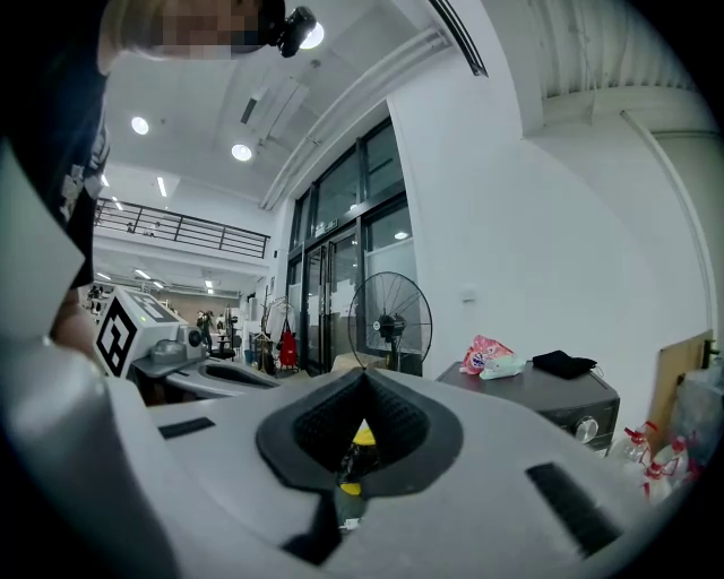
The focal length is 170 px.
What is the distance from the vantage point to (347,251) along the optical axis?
8.649 feet

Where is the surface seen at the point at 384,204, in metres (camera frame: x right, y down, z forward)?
(0.274, -1.094, 2.152)

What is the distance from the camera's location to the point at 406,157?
5.331 feet

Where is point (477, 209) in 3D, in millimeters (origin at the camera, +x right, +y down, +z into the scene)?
(872, -578, 1096)

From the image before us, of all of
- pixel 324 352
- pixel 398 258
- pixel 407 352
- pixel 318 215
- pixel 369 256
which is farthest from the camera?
pixel 318 215

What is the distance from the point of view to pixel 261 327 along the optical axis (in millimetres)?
3381

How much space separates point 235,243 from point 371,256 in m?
4.224

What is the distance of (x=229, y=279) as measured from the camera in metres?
4.409

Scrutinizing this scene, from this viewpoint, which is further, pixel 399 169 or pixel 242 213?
pixel 242 213

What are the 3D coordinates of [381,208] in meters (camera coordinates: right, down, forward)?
(0.251, -1.067, 2.237)

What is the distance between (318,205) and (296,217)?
0.945 m

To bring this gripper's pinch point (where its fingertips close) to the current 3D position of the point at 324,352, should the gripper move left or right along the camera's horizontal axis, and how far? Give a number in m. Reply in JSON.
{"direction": "left", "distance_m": 0.642}

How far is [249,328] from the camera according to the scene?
395.3 centimetres

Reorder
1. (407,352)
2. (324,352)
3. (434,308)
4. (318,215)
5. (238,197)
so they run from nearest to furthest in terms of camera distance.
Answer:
(434,308) < (407,352) < (324,352) < (318,215) < (238,197)

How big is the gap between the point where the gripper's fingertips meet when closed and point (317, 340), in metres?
3.058

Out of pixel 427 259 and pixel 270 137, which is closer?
pixel 427 259

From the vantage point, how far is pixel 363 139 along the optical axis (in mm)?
2916

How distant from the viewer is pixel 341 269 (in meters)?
2.690

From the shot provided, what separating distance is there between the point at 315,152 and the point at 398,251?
11.509 feet

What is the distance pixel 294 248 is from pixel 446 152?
3869 millimetres

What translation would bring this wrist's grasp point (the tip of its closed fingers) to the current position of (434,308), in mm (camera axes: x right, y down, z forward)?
(567, 126, 1167)

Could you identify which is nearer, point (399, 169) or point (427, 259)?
point (427, 259)

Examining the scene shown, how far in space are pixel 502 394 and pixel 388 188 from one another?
2340 millimetres

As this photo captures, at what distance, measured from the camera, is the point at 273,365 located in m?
2.894

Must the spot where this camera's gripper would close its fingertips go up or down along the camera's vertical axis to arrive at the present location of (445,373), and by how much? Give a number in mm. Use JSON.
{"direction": "down", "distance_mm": 344}

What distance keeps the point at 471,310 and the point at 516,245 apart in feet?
1.784

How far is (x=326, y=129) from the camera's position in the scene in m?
2.825
